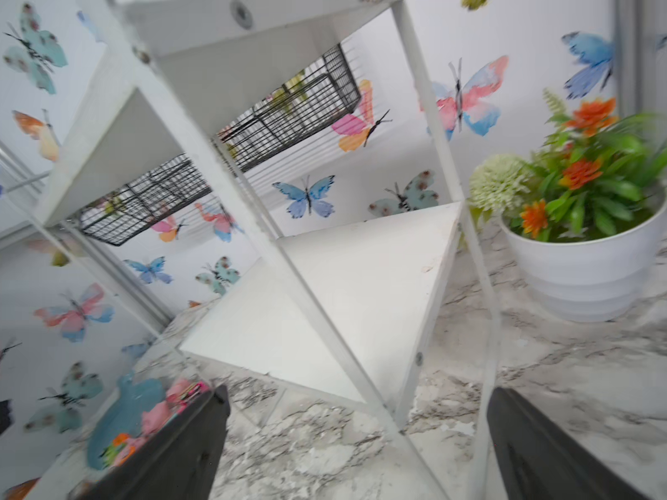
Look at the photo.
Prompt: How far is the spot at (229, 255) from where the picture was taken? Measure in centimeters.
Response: 76.3 centimeters

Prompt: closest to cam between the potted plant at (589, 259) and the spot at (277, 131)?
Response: The potted plant at (589, 259)

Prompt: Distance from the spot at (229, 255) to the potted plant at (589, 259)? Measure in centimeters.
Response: 72.9 centimeters

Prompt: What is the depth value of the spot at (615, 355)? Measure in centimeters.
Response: 24.3 centimeters

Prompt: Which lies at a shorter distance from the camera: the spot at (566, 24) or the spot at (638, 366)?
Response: The spot at (638, 366)

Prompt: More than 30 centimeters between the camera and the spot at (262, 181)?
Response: Yes

